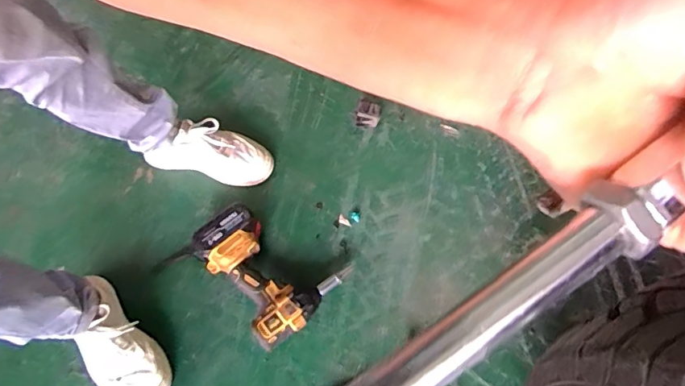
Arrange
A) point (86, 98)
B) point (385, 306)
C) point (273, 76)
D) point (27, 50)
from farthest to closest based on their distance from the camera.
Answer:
point (273, 76) → point (385, 306) → point (86, 98) → point (27, 50)

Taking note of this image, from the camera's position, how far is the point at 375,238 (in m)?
0.925

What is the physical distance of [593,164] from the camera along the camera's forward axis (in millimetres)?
145

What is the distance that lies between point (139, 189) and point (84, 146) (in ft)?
0.614

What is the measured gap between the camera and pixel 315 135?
1.047 metres

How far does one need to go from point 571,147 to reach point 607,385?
0.324m

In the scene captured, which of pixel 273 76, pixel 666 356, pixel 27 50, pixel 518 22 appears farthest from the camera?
pixel 273 76

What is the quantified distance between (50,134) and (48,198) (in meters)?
0.165

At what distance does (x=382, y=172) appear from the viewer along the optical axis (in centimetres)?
100.0

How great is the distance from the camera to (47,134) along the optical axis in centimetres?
108.4

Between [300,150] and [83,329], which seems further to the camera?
[300,150]

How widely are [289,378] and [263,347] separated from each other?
70 millimetres

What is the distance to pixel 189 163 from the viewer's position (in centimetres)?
98.3

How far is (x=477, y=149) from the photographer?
3.300 ft

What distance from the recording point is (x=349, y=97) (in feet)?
3.525

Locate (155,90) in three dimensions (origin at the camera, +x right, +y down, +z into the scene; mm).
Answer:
(-333, -182, 858)

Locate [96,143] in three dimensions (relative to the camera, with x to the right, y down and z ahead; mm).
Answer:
(-547, -109, 1073)

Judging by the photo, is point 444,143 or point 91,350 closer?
point 91,350

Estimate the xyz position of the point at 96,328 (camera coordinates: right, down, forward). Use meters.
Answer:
(-0.390, 0.214, 0.761)

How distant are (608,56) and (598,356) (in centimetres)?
33.8

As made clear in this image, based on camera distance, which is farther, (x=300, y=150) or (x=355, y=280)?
(x=300, y=150)

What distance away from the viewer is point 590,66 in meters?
0.138

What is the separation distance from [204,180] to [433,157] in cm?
48.1
